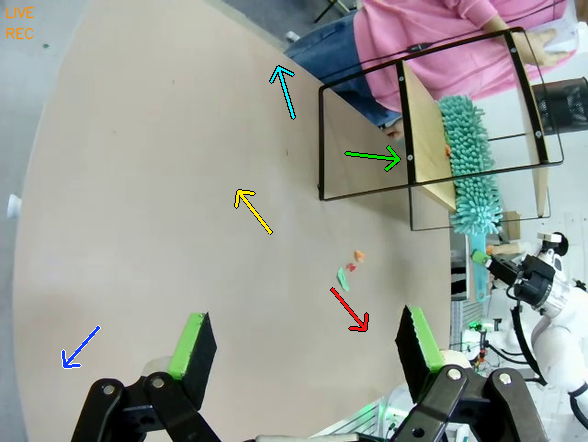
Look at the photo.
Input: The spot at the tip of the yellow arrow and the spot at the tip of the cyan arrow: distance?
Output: 222 millimeters
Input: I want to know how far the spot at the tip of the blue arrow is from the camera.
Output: 202 millimeters
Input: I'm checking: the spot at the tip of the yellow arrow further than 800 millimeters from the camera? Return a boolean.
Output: false
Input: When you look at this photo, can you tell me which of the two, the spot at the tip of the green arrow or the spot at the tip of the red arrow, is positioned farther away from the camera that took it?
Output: the spot at the tip of the green arrow
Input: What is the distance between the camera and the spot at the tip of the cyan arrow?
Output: 455 millimeters
